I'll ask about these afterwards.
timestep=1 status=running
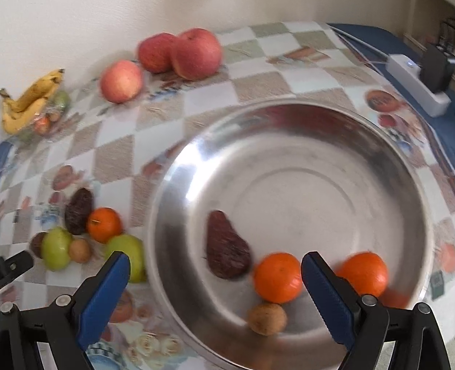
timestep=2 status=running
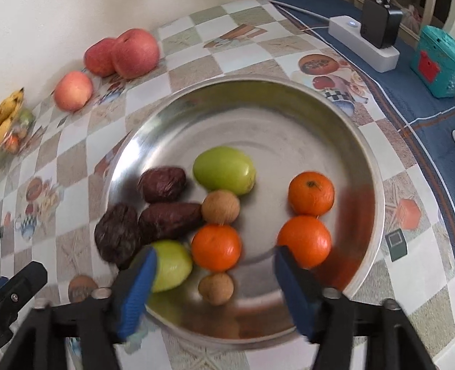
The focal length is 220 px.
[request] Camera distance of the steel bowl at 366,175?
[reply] 15.2 cm
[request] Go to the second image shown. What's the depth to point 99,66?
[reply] 30.5 cm
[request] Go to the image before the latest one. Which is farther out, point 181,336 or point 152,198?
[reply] point 152,198
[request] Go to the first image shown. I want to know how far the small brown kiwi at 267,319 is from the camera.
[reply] 13.3 cm
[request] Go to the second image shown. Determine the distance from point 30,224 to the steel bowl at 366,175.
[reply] 42.5 cm
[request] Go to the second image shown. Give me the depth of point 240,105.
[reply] 22.2 cm
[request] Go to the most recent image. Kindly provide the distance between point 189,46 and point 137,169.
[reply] 23.9 cm
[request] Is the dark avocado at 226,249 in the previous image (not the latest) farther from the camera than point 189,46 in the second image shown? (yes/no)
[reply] no
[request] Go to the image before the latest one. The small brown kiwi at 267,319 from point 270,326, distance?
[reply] 0.6 cm
